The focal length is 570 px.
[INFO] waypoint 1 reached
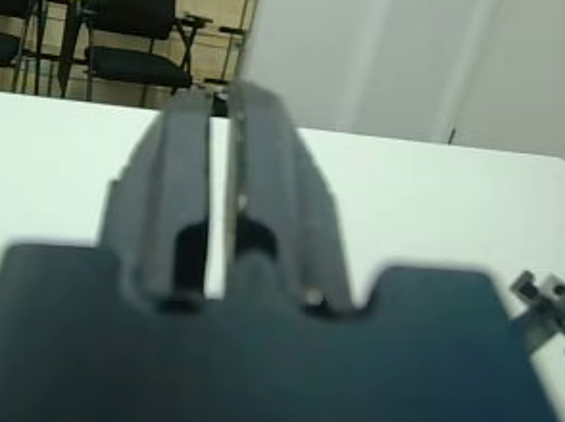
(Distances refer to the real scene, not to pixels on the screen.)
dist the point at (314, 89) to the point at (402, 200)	9.0 feet
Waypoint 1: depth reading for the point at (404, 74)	11.3 feet
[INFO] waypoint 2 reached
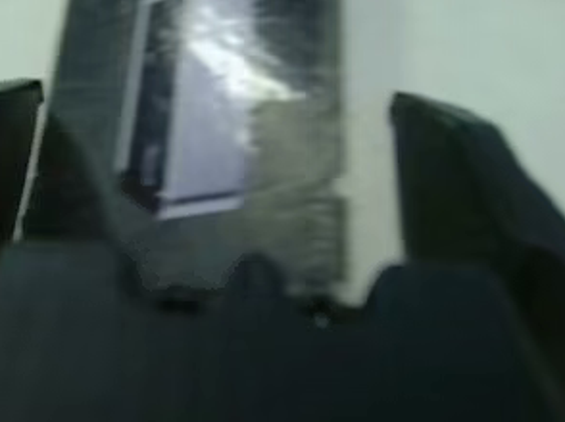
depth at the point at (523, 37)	0.4 feet
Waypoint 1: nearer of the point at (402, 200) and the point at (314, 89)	the point at (402, 200)
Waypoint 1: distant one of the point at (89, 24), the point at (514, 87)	the point at (514, 87)
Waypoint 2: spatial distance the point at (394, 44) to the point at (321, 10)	0.1 feet
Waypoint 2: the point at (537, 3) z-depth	0.4 feet
